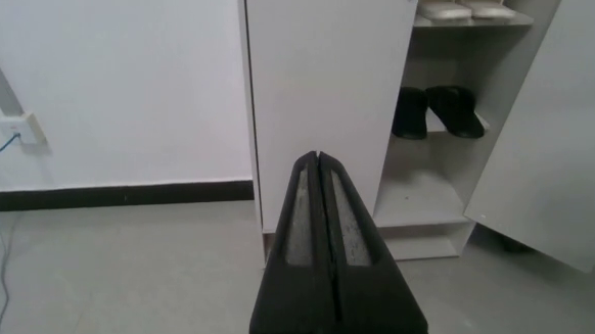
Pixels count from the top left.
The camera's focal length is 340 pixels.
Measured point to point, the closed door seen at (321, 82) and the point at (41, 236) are 0.920 m apart.
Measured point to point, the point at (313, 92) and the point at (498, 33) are 0.429 m apart.
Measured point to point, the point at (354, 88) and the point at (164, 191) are 0.679 m apart.
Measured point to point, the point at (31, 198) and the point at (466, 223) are 1.212 m apart.
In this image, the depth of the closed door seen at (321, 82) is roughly 0.552 m.
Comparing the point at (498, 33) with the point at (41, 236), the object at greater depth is the point at (41, 236).
